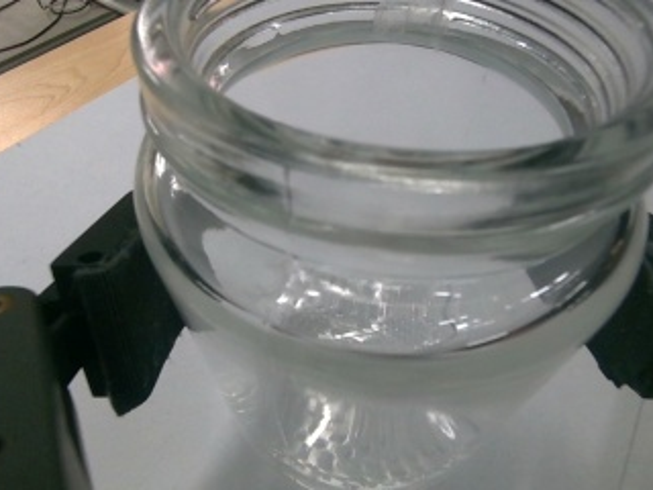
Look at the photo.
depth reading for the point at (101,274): 72 millimetres.
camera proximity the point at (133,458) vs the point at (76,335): The point at (76,335).
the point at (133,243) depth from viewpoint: 79 millimetres.
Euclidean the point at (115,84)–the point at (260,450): 256 millimetres.
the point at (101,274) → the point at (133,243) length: 9 millimetres.
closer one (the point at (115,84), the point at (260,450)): The point at (260,450).
